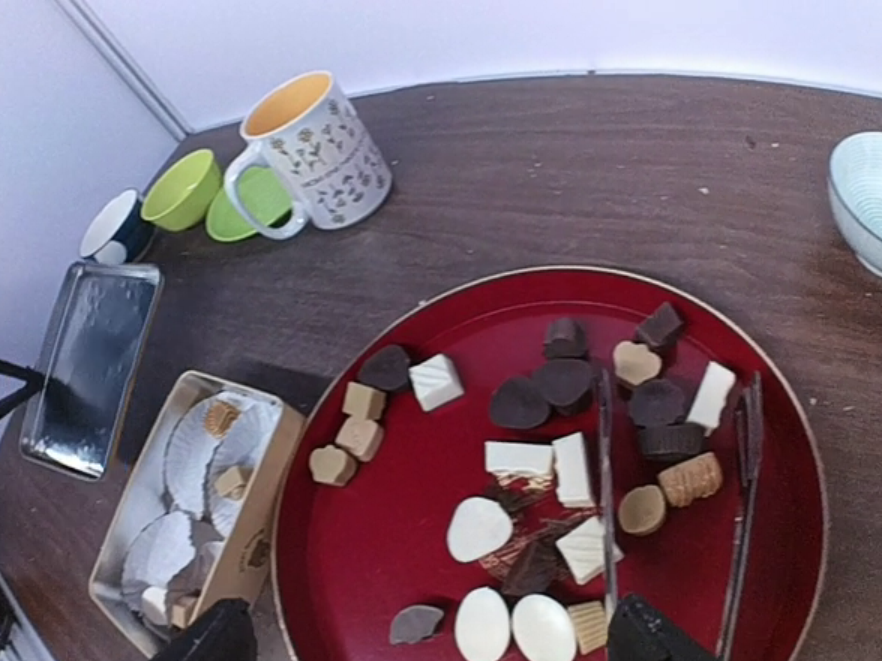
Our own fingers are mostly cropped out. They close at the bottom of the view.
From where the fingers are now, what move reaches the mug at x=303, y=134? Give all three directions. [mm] Left by 89 millimeters, then up by 99 millimeters, then forward by 323 millimeters.
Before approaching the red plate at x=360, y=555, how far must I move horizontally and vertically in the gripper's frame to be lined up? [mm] Left by 37 millimeters, then down by 135 millimeters.
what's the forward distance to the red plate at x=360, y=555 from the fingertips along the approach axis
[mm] 150 millimeters.
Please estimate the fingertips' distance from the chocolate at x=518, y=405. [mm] 190 millimeters.
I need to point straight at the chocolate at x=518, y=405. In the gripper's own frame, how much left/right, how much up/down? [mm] Right by 51 millimeters, then down by 47 millimeters.
